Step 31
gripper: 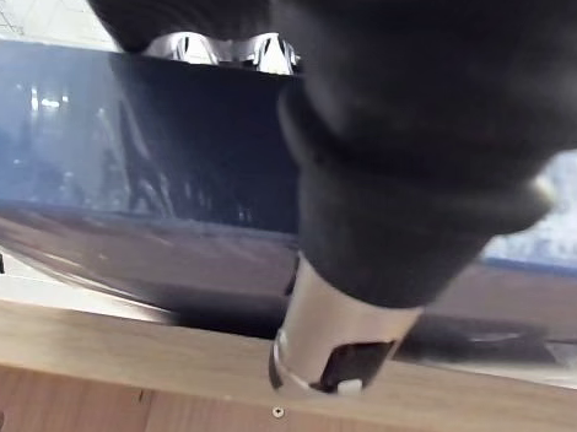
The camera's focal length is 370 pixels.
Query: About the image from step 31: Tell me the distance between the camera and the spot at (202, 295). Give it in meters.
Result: 0.103 metres
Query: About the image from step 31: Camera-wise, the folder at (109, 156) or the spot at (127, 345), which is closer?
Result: the folder at (109, 156)
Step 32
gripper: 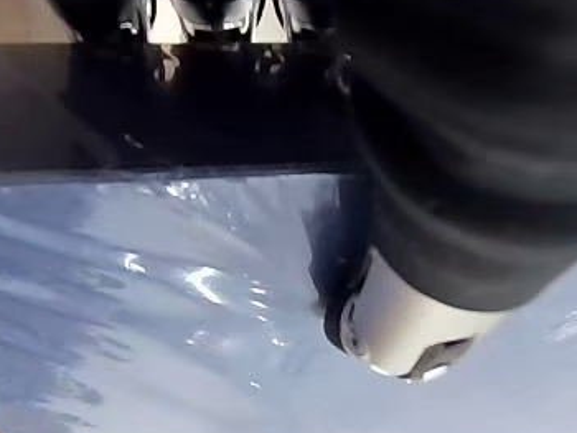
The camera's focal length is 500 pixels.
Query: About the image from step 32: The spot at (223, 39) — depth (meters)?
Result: 0.098 metres
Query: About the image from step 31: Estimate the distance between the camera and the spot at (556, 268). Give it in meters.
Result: 0.069 metres
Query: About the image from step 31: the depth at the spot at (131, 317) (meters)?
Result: 0.133 metres
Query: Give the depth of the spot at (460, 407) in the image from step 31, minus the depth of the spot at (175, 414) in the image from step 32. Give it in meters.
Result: -0.023 metres
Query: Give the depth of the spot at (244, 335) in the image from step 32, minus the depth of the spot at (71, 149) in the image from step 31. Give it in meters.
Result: 0.024 metres
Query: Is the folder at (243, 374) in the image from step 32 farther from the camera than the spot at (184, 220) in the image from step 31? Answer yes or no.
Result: yes
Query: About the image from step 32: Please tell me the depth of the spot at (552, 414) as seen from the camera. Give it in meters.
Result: 0.163 metres
